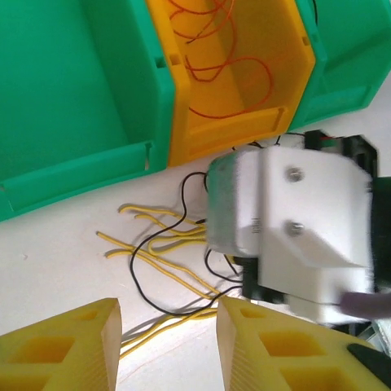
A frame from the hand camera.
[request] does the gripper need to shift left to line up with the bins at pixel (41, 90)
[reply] Yes
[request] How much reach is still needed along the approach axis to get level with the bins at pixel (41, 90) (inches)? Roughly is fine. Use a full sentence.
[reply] The forward offset of the bins at pixel (41, 90) from the gripper's fingertips along the approach axis is 7 in.
